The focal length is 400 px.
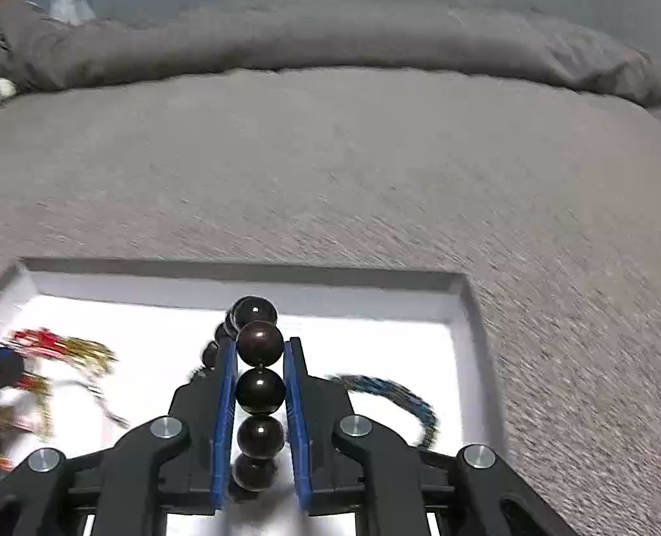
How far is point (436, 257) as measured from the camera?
10.57 inches

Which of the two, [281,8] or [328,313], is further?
[281,8]

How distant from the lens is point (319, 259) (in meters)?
0.268

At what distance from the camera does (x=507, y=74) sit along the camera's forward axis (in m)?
0.629

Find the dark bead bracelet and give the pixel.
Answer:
(260, 391)

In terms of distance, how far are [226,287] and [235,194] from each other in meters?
0.139

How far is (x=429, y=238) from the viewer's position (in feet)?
0.934

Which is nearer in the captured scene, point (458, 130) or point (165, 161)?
point (165, 161)

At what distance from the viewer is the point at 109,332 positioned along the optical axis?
21.5 cm

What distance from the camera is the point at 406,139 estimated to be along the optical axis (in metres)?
0.419

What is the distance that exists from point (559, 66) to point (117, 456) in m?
0.842

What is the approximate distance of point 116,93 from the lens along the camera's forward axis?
63.7 centimetres

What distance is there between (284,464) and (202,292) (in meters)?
0.113

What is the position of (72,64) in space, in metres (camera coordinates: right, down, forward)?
(-0.564, -0.471, 0.677)

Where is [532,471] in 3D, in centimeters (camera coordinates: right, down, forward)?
(9.6, 9.1, 14.8)

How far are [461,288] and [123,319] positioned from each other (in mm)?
197

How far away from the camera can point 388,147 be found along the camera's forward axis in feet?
1.318

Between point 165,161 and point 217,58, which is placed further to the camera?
point 217,58
